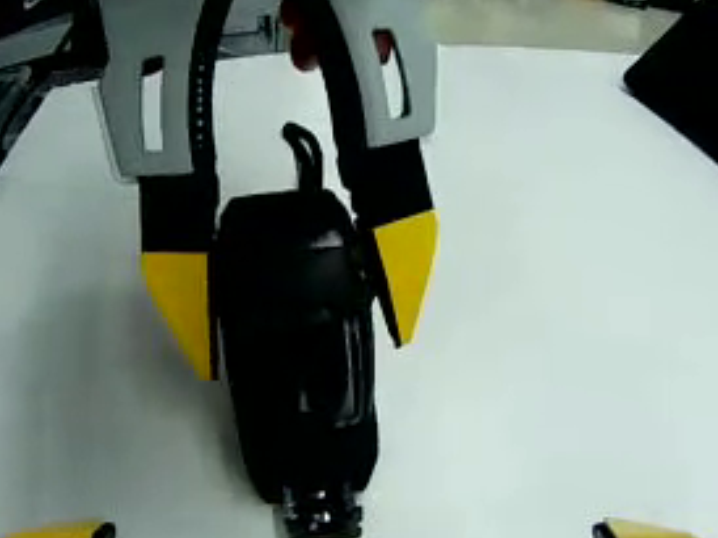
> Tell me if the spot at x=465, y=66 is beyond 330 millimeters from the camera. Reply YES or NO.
YES
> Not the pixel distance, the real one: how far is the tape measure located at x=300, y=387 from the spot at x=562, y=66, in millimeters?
About 493 millimeters
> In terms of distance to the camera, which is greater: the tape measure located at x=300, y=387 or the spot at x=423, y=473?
The spot at x=423, y=473
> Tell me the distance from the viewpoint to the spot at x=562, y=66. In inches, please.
About 20.4 inches
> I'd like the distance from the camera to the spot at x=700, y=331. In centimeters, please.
About 24.4 centimeters
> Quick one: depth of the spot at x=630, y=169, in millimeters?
About 363 millimeters
